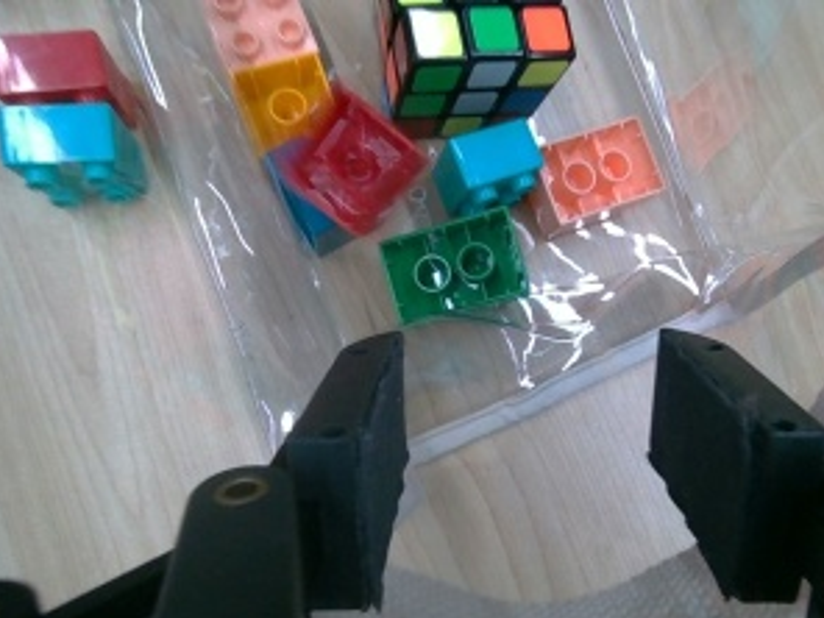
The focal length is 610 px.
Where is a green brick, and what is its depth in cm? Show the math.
Pixel: (455, 274)
Edges: (392, 286), (518, 251)
Span in pixels = sqrt((518 - 392)^2 + (286 - 251)^2) = 131 px
Physical span ≈ 4.6 cm
Distance from the camera = focal length * physical span / span in pixels = 610 * 4.6 / 131 = 21.4 cm
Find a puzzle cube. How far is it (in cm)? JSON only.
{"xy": [477, 54], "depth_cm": 18.6}
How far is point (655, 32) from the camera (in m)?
0.268
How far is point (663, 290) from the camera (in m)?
0.256
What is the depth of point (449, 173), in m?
0.219
